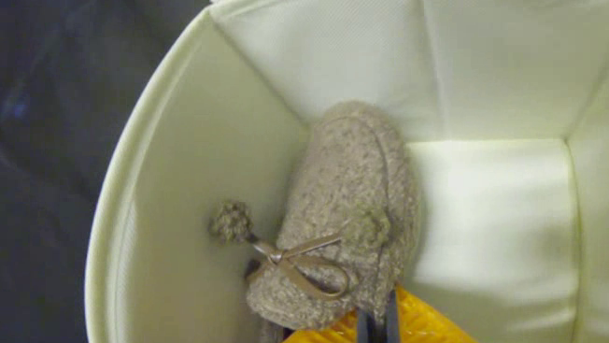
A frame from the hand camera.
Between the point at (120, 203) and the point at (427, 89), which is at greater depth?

The point at (427, 89).

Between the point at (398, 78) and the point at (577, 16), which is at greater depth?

The point at (398, 78).

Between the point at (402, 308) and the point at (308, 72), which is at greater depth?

The point at (308, 72).

